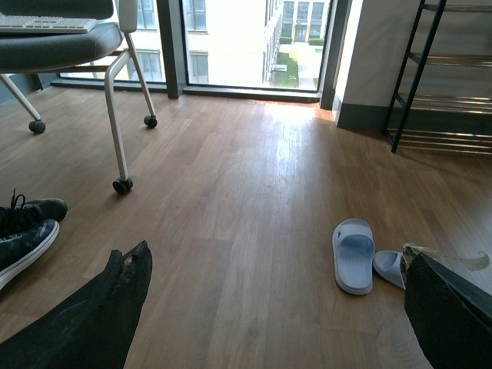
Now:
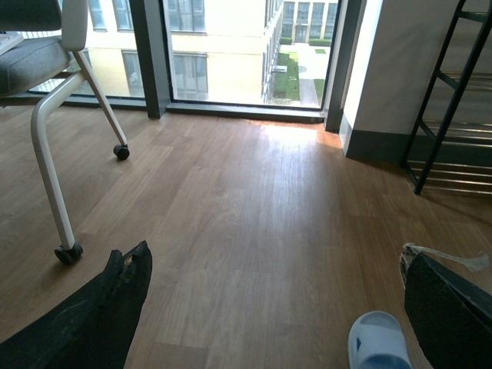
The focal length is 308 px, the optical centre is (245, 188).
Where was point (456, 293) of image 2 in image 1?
on the gripper
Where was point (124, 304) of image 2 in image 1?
on the gripper
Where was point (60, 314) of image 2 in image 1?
on the gripper
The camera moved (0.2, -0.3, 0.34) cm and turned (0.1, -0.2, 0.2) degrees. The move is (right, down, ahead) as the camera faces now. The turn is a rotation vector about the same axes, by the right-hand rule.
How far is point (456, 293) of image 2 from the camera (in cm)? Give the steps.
Match in image 1: it moves with the camera, so can't triangulate
Depth by eye ≈ 7.6 cm
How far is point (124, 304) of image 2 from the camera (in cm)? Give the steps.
Match in image 1: it moves with the camera, so can't triangulate
Depth by eye ≈ 8.1 cm
